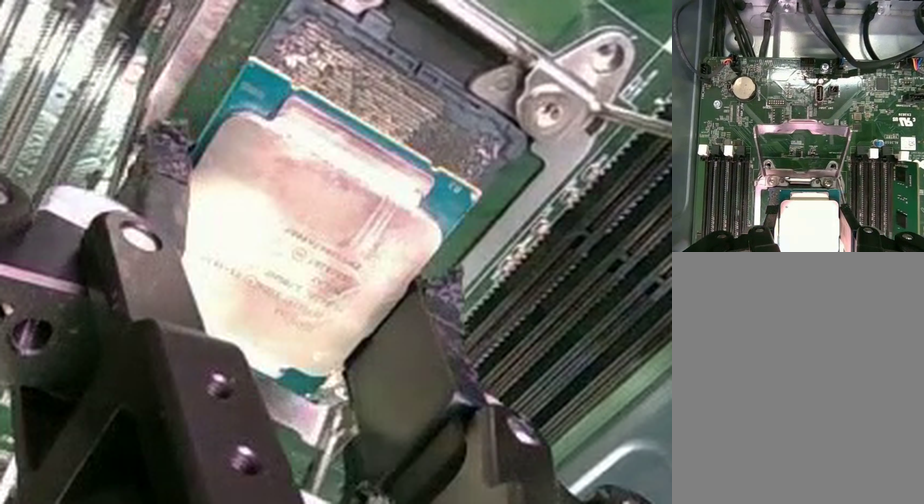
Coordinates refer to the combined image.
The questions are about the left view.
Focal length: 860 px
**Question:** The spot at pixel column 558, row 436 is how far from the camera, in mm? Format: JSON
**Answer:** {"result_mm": 205}

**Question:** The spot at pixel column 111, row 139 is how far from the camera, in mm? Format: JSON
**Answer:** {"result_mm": 159}

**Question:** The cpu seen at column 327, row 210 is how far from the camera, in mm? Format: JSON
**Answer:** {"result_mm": 145}

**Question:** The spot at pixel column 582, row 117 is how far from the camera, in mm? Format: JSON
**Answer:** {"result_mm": 162}

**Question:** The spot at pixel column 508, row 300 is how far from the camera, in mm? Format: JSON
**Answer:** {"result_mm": 181}

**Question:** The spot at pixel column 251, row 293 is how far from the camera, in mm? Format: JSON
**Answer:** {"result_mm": 149}

